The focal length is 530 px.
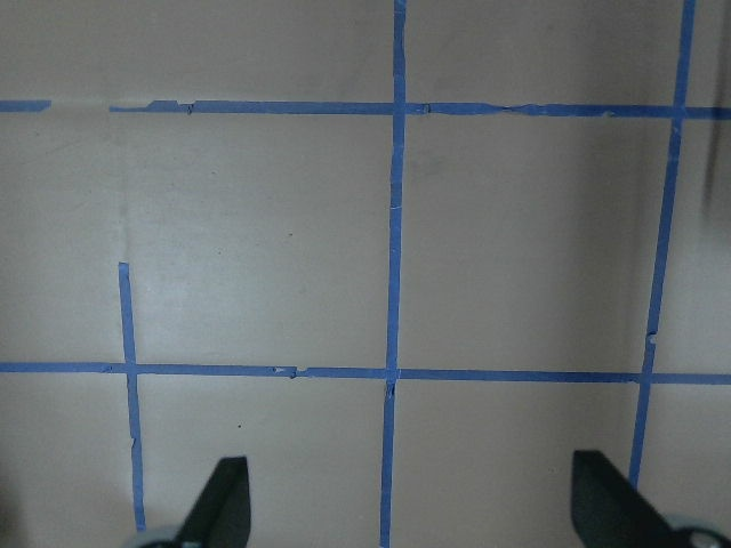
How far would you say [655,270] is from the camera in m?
0.478

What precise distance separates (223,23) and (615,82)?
334 mm

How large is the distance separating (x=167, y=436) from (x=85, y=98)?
0.318 metres

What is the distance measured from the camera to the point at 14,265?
1.592 ft

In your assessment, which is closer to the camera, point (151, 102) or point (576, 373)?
point (151, 102)

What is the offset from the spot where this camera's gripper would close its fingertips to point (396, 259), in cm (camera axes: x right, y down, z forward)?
(1.4, -7.1, 32.0)

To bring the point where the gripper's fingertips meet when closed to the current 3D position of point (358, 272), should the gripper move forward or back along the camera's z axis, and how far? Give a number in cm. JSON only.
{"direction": "forward", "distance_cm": 32.2}

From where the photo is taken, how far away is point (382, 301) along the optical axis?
0.487 meters

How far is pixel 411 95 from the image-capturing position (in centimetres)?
45.3

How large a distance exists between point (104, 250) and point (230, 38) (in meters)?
0.218

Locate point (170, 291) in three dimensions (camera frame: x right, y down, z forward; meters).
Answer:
(-0.181, 0.016, 0.488)

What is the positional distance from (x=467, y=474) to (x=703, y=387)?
237 mm

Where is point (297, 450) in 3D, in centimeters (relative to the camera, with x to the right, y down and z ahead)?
(-6.8, 17.1, 51.6)

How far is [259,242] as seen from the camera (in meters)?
0.478

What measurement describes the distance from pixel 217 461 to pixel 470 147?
38.1cm

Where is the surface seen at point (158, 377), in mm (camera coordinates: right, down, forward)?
(-199, 98, 504)

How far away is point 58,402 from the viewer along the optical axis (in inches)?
20.07

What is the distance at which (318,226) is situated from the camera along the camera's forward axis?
47.5 cm

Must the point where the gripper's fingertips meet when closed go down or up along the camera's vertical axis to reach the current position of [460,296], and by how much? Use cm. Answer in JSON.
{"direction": "up", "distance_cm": 3.7}

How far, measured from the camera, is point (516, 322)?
0.489m

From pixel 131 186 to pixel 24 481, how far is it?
1.049ft

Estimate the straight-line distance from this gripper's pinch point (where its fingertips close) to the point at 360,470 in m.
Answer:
0.384

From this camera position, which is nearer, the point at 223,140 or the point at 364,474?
the point at 223,140

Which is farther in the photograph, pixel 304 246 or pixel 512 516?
pixel 512 516

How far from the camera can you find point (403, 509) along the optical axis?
0.527m
